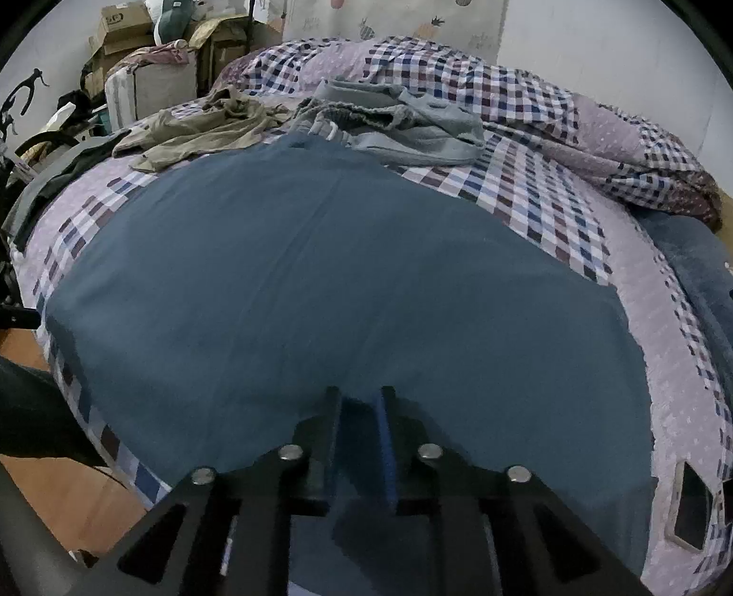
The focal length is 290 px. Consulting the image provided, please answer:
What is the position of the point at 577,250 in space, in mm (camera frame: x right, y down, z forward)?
(300, -74, 332)

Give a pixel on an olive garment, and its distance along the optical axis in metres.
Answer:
[199, 128], 0.371 metres

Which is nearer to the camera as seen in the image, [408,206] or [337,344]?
[337,344]

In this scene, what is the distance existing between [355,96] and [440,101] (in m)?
0.158

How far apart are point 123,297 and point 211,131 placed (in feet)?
1.209

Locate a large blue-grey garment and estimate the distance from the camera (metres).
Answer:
(317,285), 0.181 metres

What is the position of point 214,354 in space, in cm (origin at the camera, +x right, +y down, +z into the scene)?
(-8.2, 2.9, 14.0)

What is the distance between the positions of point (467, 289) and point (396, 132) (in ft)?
1.037

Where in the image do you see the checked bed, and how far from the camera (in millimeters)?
(546,204), 398 millimeters

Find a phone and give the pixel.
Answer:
[692, 508]

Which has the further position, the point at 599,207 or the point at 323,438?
the point at 599,207

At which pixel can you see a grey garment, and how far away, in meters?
(403, 128), 0.414 meters

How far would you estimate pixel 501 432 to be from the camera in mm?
136

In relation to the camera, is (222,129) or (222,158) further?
(222,129)

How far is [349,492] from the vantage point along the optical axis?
0.113 meters

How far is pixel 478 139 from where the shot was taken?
419 mm

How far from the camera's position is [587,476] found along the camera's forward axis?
116mm

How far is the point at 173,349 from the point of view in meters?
0.136

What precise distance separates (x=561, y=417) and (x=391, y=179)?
27.4 cm

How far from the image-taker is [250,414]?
0.414ft

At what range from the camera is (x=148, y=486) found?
0.096m

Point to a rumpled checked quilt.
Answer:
[625,147]

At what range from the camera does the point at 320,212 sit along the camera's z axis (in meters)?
0.235
